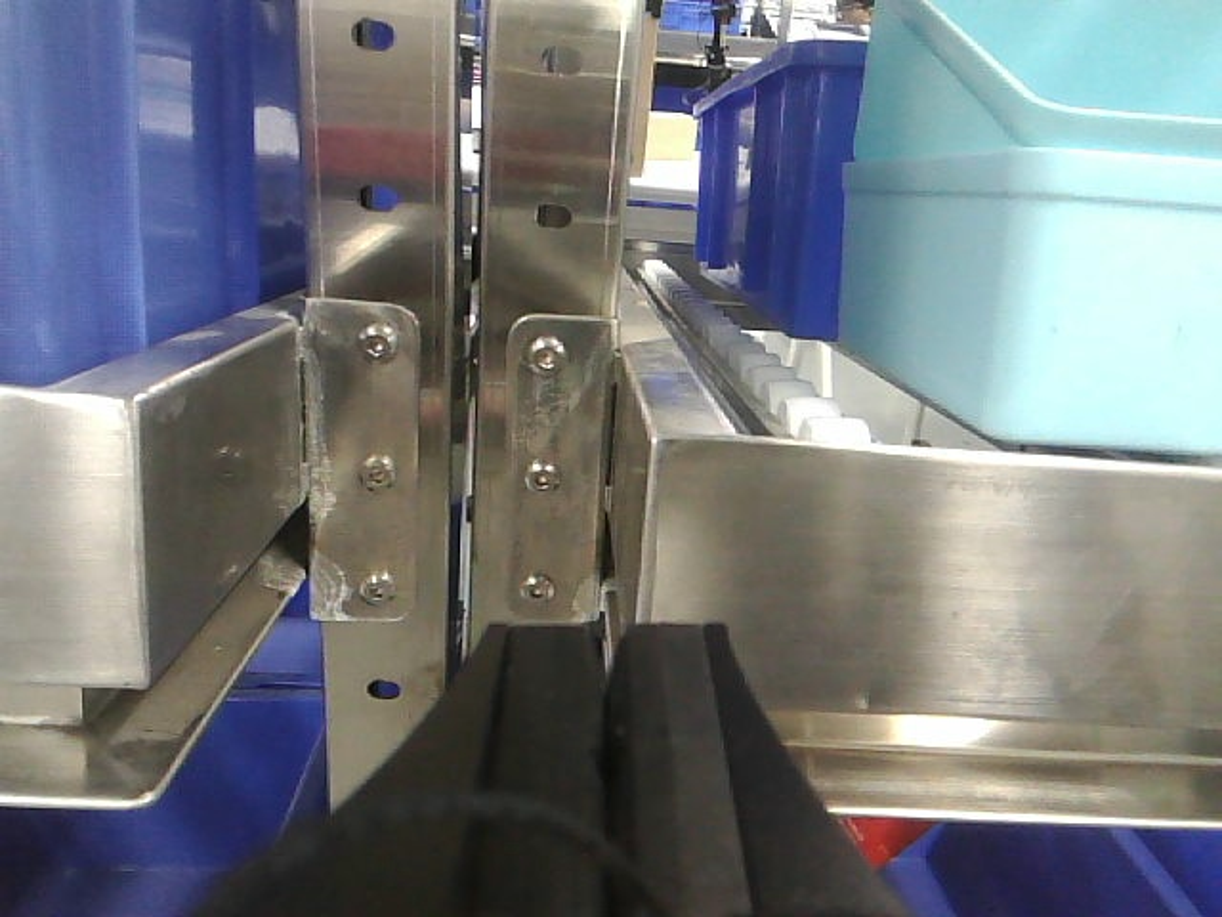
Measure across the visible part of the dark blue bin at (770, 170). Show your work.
Physical span ≈ 17.4 cm
Opposite edges: (757, 308), (783, 47)
Span in pixels = √((783 − 757)² + (308 − 47)²) = 262 px
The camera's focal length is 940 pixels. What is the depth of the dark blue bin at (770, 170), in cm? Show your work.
Distance from the camera = focal length × physical span / span in pixels = 940 × 17.4 / 262 = 62.4 cm
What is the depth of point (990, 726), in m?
0.24
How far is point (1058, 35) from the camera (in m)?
0.53
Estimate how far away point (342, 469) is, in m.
0.34
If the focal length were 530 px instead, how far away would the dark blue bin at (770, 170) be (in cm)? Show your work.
Distance from the camera = focal length × physical span / span in pixels = 530 × 17.4 / 262 = 35.2 cm
